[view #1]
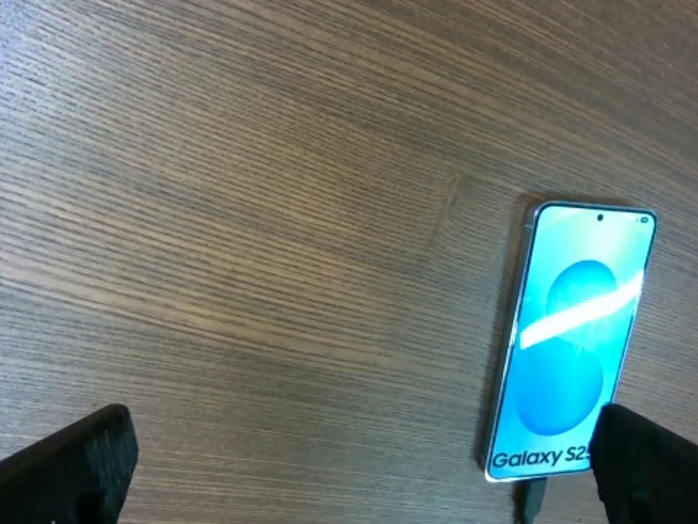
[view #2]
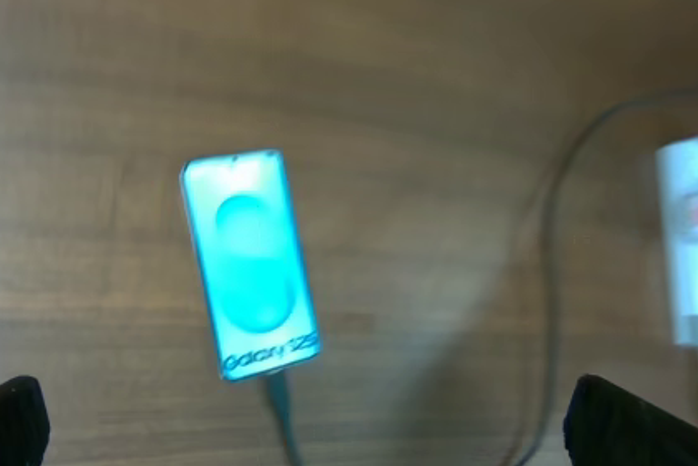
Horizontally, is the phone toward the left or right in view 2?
left
